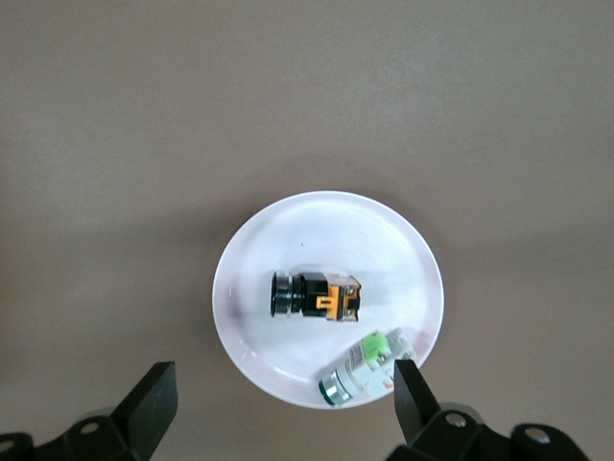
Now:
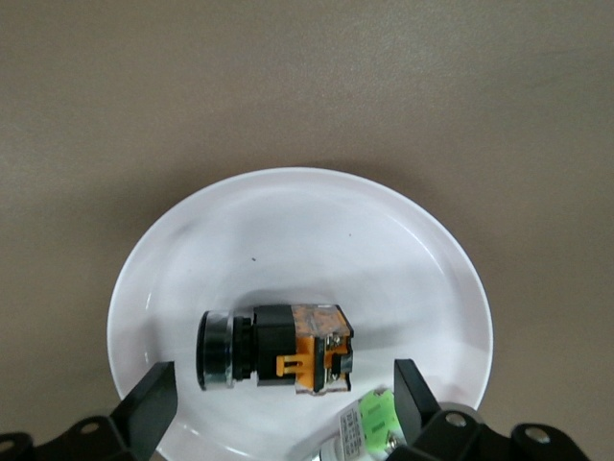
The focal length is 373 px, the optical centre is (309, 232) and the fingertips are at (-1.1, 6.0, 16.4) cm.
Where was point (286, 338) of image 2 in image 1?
[323, 287]
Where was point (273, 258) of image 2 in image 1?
[314, 244]
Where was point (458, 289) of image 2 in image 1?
[424, 269]
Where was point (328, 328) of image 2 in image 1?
[347, 283]
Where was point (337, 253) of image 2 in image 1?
[352, 242]
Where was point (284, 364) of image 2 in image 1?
[321, 302]
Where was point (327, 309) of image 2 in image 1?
[345, 277]
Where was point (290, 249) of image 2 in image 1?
[324, 239]
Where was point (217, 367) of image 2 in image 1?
[282, 303]
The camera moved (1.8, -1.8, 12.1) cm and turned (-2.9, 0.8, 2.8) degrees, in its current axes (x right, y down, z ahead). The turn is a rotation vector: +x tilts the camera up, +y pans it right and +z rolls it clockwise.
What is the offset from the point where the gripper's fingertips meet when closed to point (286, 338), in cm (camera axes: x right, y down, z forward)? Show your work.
In image 1: (323, 287)
Lens distortion: small
Without the rotation = (323, 287) rotated by (2.9, -0.8, -2.8) degrees = (320, 267)
Disparity in y = 267 − 338 = -71 px
Pixels from centre = 267 − 232 = 35 px
Depth = (focal length × move down − pixels from centre × move ahead) / disparity = (373 × (-1.8) − 35 × 12.1) / (-71) = (-671.4 − 423.5) / (-71) = -1094.9 / (-71) = 15.4 cm
Right of the camera = (x − centre x) × depth / focal length = (286 − 309) × 15.4 / 373 = -0.9 cm
Down from the camera = (y − centre y) × depth / focal length = (338 − 232) × 15.4 / 373 = 4.4 cm
Offset = (right, down, depth) − fingertips = (-0.9, 4.4, 15.4) − (-1.1, 6.0, 16.4) = (0.2, -1.6, -1.0) cm
Between the fingers? maybe
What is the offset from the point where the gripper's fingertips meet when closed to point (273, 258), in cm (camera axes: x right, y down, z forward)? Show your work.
In image 1: (314, 244)
Lens distortion: small
Without the rotation = (314, 244) rotated by (2.9, -0.8, -2.8) degrees = (309, 225)
Disparity in x = 309 − 273 = 36 px
Pixels from centre = 309 − 309 = 0 px
Depth = (focal length × move right − pixels from centre × move ahead) / disparity = (373 × 1.8 − 0 × 12.1) / 36 = (671.4 − 0) / 36 = 671.4 / 36 = 18.6 cm
Right of the camera = (x − centre x) × depth / focal length = (273 − 309) × 18.6 / 373 = -1.8 cm
Down from the camera = (y − centre y) × depth / focal length = (258 − 232) × 18.6 / 373 = 1.3 cm
Offset = (right, down, depth) − fingertips = (-1.8, 1.3, 18.6) − (-1.1, 6.0, 16.4) = (-0.7, -4.7, 2.2) cm
Between the fingers? no
